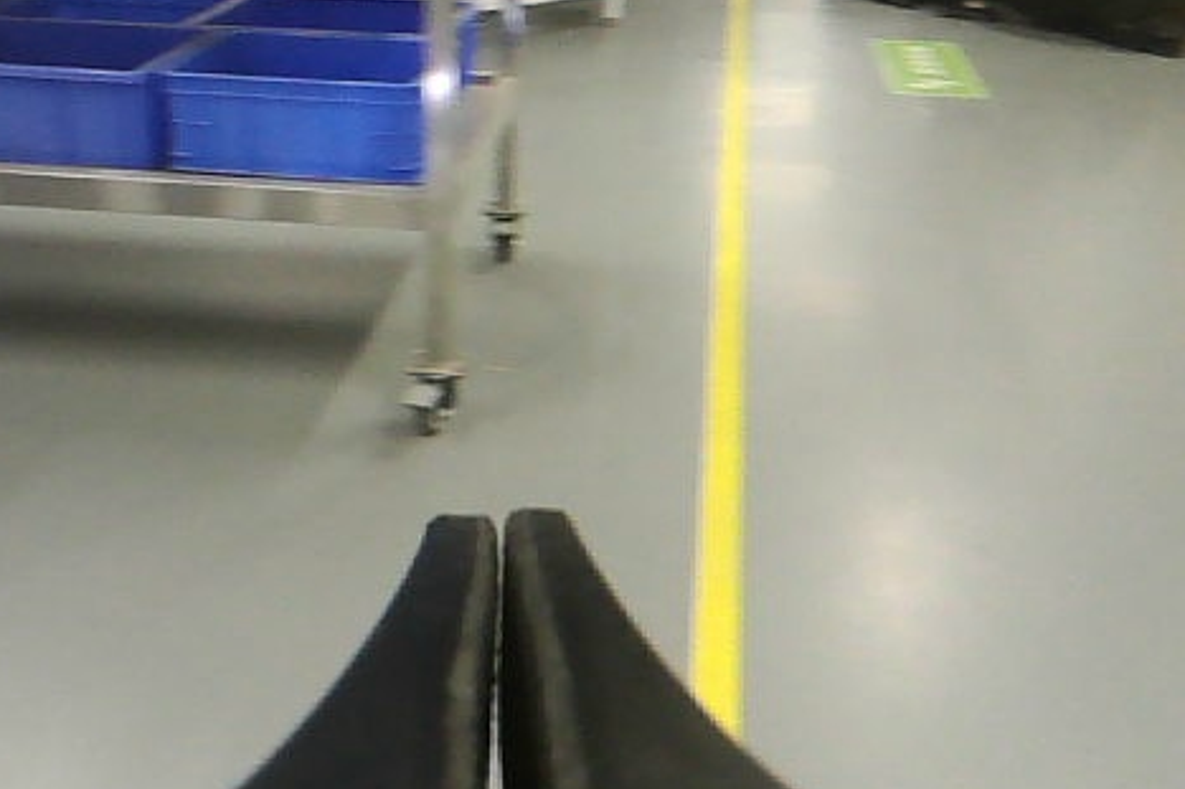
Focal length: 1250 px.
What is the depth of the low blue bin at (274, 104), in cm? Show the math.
Actual size ≈ 41.1 cm
Opposite edges: (167, 100), (421, 111)
Size in the image = √((421 − 167)² + (111 − 100)²) = 254 px
Distance = focal length × actual size ÷ size in the image = 1250 × 41.1 ÷ 254 = 202.3 cm
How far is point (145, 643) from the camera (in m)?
1.557
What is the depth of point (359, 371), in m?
2.231
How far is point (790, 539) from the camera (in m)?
1.590
